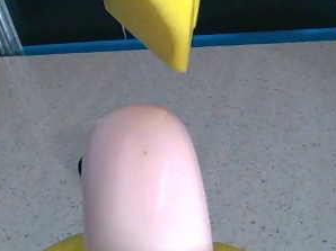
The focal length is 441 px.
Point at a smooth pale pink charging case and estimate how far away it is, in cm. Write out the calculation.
Position in the image: (147, 220)
Opposite edges: (85, 243), (211, 236)
Size in pixels = √((211 - 85)² + (243 - 236)²) = 126 px
Physical size ≈ 1.9 cm
Distance from the camera = focal length · physical size / size in pixels = 441 · 1.9 / 126 = 6.6 cm
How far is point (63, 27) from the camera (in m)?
0.83
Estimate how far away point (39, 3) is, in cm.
81.3
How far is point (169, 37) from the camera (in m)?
0.09
